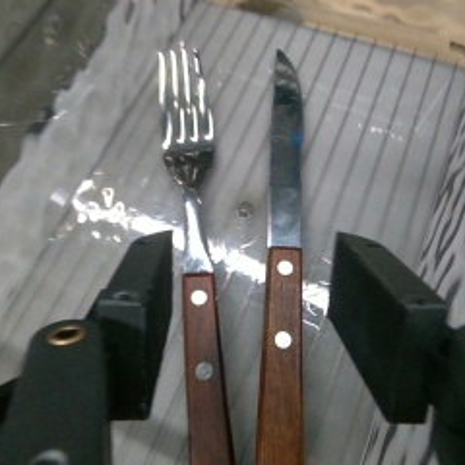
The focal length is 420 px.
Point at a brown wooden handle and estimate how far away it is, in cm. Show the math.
Position in the image: (281, 371)
Edges: (262, 356), (301, 356)
Size in pixels = 301 - 262 = 39 px
Physical size ≈ 1.4 cm
Distance = focal length × physical size / size in pixels = 420 × 1.4 / 39 = 15.1 cm
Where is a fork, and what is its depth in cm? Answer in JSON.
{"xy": [185, 97], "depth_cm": 20.7}
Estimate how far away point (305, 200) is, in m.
0.184
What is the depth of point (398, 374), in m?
0.071
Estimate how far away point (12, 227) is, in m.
0.180
